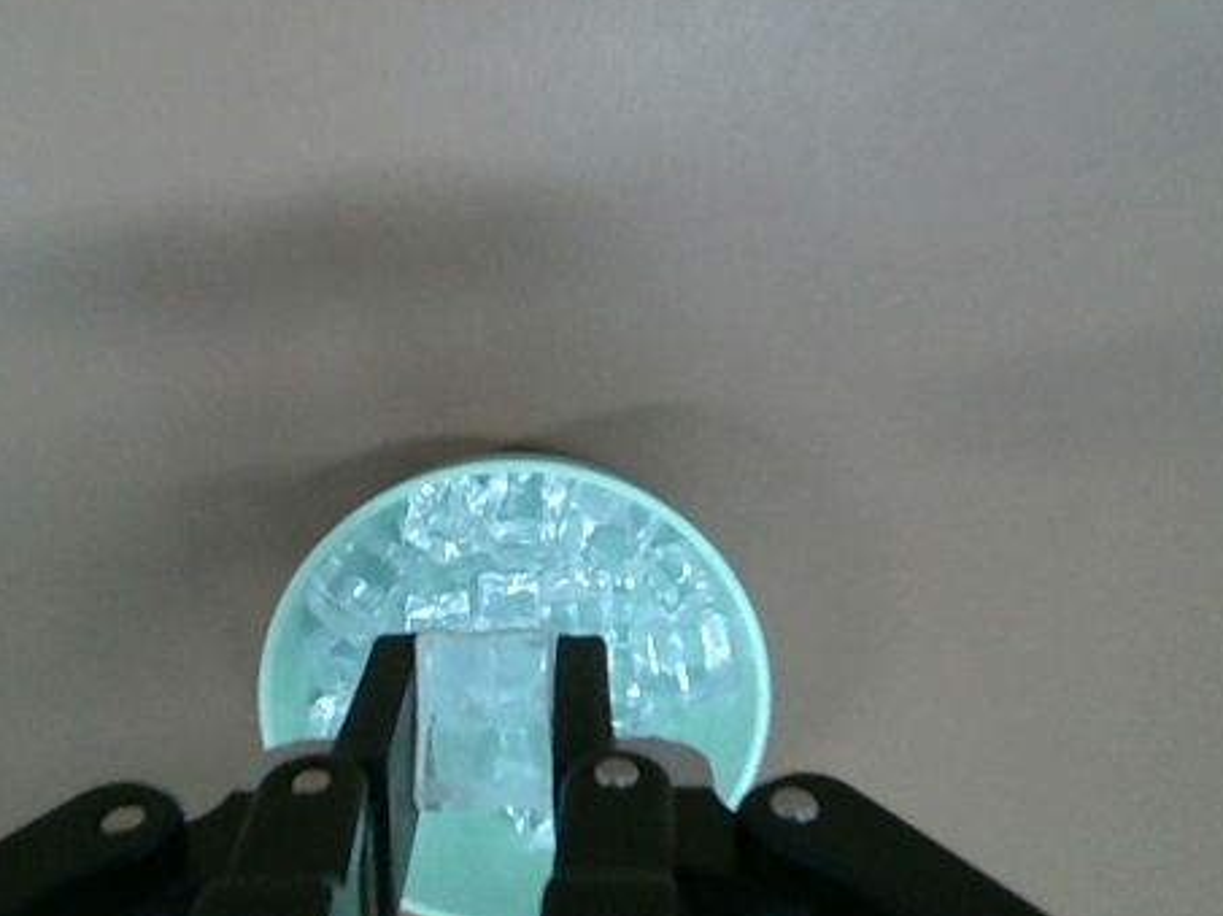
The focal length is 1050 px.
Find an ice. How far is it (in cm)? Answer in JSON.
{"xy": [481, 679], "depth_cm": 15.1}
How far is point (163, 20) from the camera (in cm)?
29.5
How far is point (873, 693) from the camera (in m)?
0.334
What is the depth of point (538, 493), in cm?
27.8
